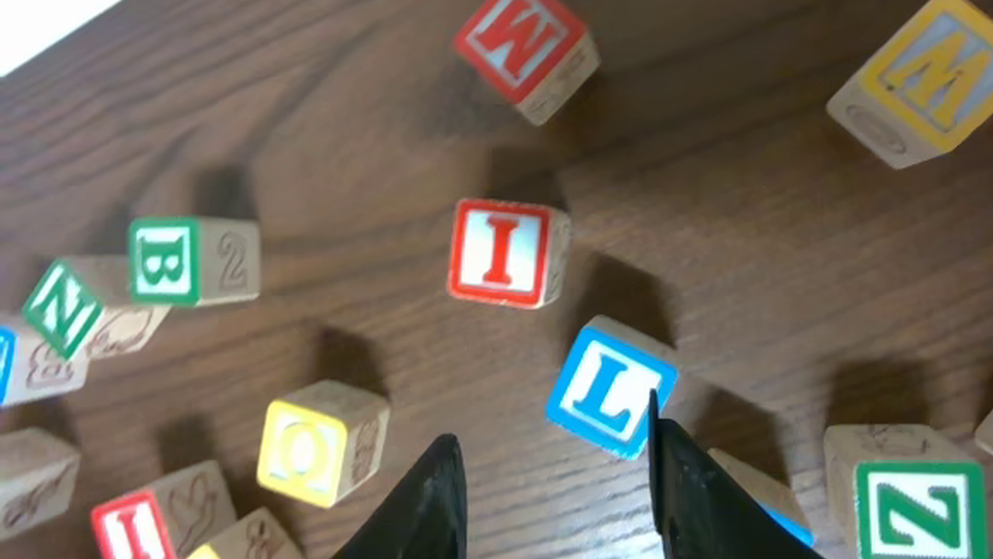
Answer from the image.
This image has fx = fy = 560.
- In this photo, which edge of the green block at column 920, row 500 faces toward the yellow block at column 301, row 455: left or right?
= left
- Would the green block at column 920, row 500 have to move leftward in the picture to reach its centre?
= yes
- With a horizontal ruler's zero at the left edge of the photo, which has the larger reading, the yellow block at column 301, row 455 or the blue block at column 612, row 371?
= the blue block
